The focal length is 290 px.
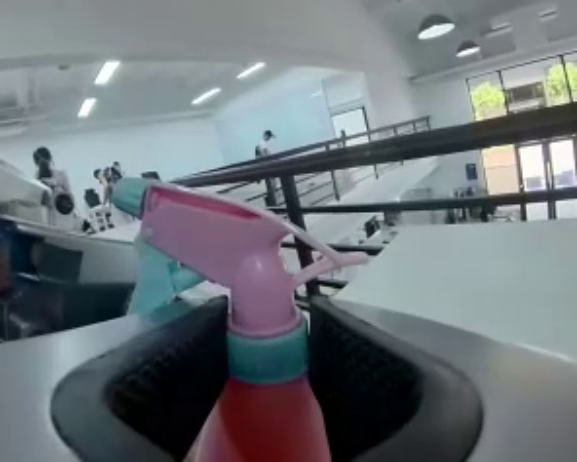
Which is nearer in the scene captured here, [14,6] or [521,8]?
[14,6]

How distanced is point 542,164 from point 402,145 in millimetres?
7468

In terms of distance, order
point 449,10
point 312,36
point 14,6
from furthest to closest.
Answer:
point 449,10 > point 312,36 > point 14,6

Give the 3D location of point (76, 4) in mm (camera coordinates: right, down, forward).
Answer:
(-1964, -1976, 1796)

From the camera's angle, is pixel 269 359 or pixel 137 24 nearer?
pixel 269 359

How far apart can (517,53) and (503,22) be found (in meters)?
0.820

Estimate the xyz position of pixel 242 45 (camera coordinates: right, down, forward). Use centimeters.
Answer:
(-56.7, -229.9, 317.7)

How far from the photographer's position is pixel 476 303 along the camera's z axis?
19.56 inches

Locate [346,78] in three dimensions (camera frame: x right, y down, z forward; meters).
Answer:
(1.309, -3.272, 5.817)

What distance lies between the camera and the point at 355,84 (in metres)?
5.803

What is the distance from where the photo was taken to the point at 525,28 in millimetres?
4381

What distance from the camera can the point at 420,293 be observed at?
0.570 metres

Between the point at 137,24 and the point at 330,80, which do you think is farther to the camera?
the point at 330,80

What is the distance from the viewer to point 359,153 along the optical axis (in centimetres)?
110.4

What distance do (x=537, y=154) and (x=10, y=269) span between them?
8.513 meters

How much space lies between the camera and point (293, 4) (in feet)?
11.732

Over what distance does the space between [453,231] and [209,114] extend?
7.342 metres

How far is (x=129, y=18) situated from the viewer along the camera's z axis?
2.179m

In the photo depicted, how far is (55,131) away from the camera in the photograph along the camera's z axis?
5254mm

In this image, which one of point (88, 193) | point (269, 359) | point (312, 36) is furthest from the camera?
point (88, 193)

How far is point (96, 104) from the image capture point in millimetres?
5323

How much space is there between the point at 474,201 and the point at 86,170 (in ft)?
24.089

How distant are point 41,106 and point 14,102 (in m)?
0.739
